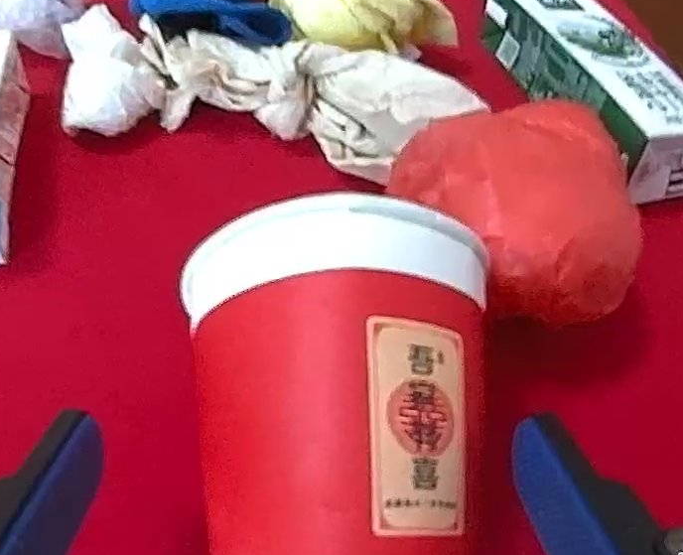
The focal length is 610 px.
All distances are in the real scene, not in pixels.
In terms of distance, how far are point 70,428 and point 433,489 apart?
66 mm

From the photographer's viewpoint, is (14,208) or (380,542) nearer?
(380,542)

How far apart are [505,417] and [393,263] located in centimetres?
7.4

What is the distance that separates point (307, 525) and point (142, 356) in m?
0.09

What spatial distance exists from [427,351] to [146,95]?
166 mm

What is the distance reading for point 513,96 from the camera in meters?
0.27

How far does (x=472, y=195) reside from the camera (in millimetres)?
149

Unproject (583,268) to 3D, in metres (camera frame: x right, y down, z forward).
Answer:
(0.060, -0.002, 0.142)

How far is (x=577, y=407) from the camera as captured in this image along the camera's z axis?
0.17 meters

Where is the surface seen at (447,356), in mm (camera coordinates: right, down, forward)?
(20, 15, 115)

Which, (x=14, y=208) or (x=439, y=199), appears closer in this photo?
(x=439, y=199)

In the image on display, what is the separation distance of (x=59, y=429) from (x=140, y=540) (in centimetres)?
5.5

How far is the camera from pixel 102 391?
16.1 cm

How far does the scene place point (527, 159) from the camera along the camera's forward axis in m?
0.15

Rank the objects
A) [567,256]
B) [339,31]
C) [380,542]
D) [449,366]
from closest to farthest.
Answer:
[380,542], [449,366], [567,256], [339,31]

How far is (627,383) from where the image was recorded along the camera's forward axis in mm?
175

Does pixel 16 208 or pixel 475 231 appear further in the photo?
pixel 16 208

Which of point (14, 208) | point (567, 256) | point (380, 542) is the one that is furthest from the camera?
point (14, 208)

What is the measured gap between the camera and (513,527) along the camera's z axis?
5.77 inches

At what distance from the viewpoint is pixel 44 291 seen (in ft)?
0.59

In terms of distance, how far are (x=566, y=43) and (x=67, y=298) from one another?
0.22 m

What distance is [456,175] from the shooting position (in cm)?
15.4

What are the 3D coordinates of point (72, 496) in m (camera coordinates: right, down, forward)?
(-0.046, 0.039, 0.094)
